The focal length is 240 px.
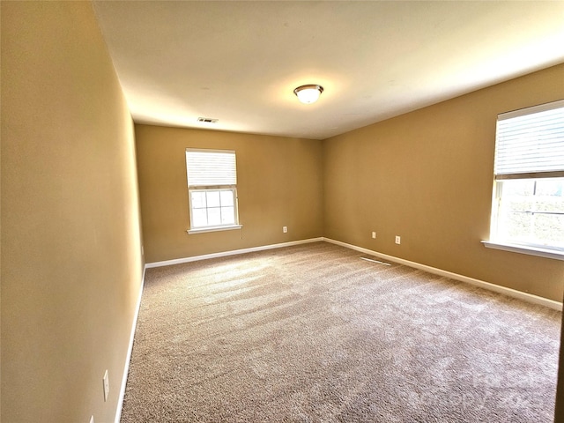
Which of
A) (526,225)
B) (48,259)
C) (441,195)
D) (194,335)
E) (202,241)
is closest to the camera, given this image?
(48,259)

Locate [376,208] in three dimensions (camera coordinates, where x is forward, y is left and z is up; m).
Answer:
(4.24, -1.68, 0.05)

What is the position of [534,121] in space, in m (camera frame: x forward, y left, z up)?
(2.43, -2.57, 0.92)

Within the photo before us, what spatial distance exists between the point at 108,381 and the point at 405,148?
4.14 meters

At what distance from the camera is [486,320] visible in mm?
2256

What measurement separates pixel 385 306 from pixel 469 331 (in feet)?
2.33

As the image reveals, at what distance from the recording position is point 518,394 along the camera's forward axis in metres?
1.47

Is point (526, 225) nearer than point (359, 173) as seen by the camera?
Yes

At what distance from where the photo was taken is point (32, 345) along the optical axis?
613 mm

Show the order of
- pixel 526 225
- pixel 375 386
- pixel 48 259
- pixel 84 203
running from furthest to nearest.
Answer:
pixel 526 225 → pixel 375 386 → pixel 84 203 → pixel 48 259

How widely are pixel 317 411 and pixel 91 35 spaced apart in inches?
98.3

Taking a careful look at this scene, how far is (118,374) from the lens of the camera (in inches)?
59.4

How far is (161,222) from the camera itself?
3994 mm

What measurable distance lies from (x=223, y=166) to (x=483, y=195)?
3.85m

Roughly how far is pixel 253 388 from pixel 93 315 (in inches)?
42.1

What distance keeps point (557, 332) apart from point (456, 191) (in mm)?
1678

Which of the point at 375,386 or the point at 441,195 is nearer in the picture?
the point at 375,386

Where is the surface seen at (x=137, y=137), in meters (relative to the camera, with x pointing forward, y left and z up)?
(3.73, 2.26, 1.16)

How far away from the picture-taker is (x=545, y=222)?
8.07ft

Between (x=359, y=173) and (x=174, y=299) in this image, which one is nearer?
(x=174, y=299)

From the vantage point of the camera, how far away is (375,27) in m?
1.64

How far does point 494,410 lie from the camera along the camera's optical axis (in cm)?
138

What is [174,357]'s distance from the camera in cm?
188
